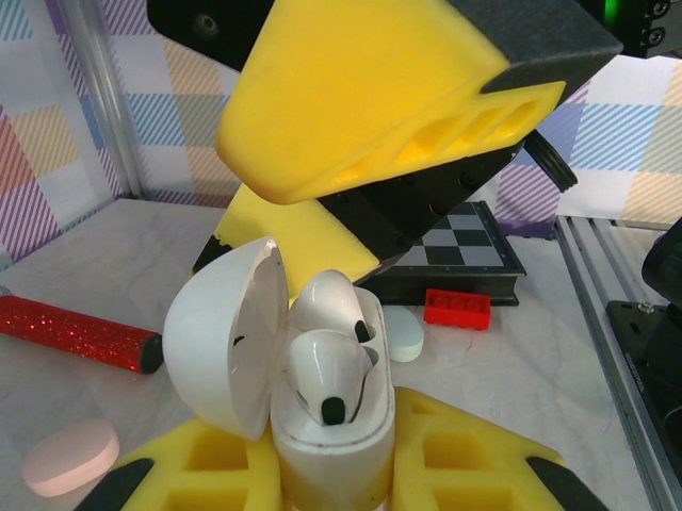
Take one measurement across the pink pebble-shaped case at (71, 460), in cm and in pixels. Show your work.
Actual span ~ 4.3 cm
Edge pixels: (58, 432), (83, 484)
Span in pixels = sqrt((83 - 58)**2 + (484 - 432)**2) = 58 px
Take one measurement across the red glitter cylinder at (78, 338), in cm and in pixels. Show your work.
Actual span ~ 3.7 cm
Edge pixels: (75, 353), (85, 314)
Span in pixels = sqrt((85 - 75)**2 + (353 - 314)**2) = 40 px
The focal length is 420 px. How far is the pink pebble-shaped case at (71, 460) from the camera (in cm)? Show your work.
Distance = focal length * actual span / span in pixels = 420 * 4.3 / 58 = 31.1 cm
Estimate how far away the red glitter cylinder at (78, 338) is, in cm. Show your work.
Distance = focal length * actual span / span in pixels = 420 * 3.7 / 40 = 38.9 cm
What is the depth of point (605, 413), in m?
0.34
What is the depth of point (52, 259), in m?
0.57
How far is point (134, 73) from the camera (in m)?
0.68
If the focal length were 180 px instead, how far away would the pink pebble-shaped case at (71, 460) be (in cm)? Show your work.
Distance = focal length * actual span / span in pixels = 180 * 4.3 / 58 = 13.3 cm
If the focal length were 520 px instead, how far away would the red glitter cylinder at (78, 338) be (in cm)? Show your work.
Distance = focal length * actual span / span in pixels = 520 * 3.7 / 40 = 48.1 cm
